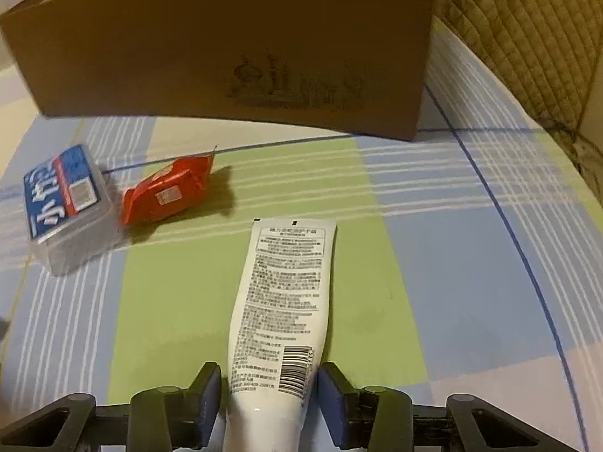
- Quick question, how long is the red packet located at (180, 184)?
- 6 cm
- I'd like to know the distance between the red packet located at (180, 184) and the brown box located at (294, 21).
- 12 cm
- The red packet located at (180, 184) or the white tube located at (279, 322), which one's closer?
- The white tube
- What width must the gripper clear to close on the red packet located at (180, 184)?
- 3 cm
